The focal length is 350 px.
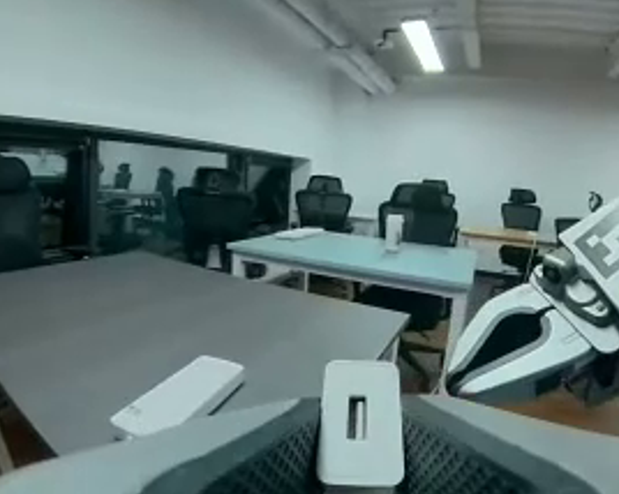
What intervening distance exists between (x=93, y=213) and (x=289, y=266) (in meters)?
1.396

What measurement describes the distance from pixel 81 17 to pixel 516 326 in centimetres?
236.4

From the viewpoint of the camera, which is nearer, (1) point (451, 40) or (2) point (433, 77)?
(1) point (451, 40)

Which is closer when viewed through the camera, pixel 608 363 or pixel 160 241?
pixel 608 363

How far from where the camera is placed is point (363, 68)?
10.984ft

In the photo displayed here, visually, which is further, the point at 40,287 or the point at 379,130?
the point at 379,130

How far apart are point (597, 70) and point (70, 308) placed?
4.812 meters

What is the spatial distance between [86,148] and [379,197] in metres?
3.239

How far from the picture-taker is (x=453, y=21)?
2.963 meters

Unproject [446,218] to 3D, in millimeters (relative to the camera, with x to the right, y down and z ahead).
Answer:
(810, -170, 1948)

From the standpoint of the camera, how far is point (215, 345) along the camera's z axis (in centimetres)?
71.0

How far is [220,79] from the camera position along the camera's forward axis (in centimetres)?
259.1

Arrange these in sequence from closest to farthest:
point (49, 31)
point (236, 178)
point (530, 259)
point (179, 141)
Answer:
point (49, 31) → point (236, 178) → point (179, 141) → point (530, 259)

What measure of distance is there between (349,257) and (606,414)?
5.376ft

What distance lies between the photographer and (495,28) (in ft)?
9.623

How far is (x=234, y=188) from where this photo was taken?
7.134ft

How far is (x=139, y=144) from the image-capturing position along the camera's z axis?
226.8 centimetres

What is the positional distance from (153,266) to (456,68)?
3997 millimetres

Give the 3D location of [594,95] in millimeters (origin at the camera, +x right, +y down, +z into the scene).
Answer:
(3144, -1694, 2930)

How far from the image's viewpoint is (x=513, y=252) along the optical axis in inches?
126.46

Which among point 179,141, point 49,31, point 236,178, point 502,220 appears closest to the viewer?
point 49,31

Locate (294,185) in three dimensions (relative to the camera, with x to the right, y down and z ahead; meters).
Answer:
(-0.188, -0.746, 4.206)

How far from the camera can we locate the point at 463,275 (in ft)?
4.409
